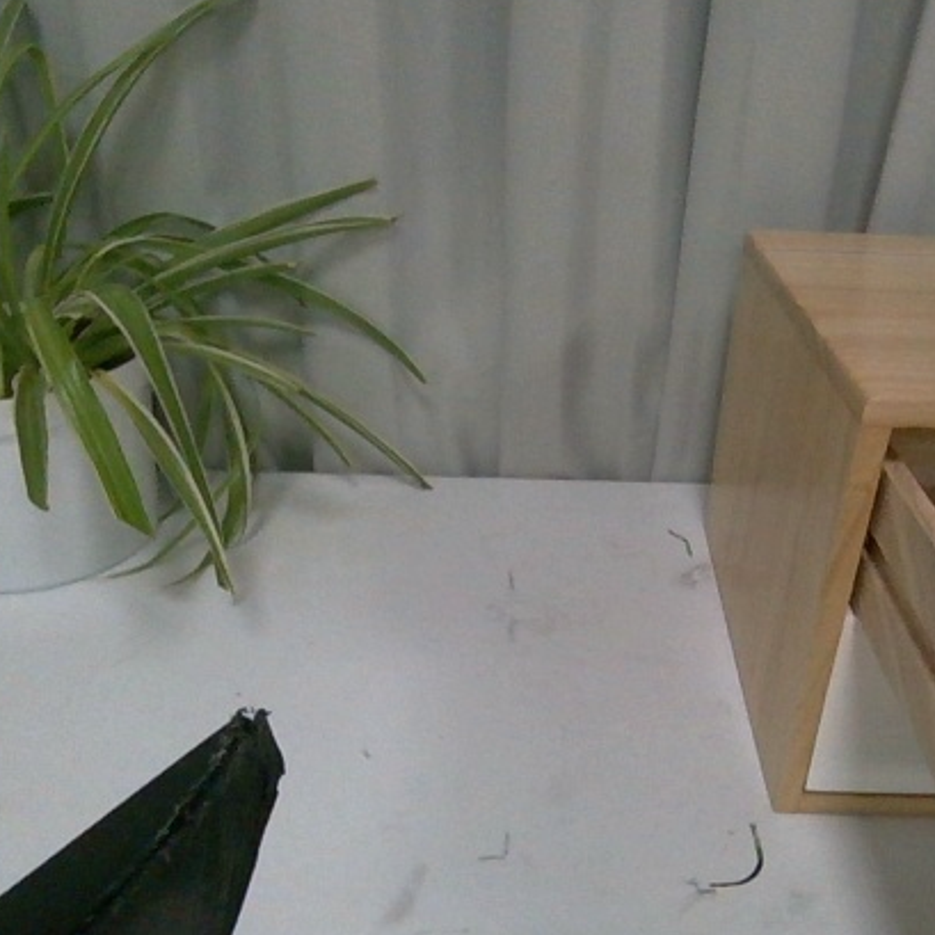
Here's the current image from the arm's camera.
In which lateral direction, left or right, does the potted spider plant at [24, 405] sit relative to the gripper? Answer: Looks like left.
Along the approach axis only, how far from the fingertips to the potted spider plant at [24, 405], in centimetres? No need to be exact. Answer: The potted spider plant at [24, 405]: 31 centimetres.
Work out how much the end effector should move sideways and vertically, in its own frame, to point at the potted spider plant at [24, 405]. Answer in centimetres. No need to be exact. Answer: Move the gripper 25 centimetres left and 9 centimetres down.
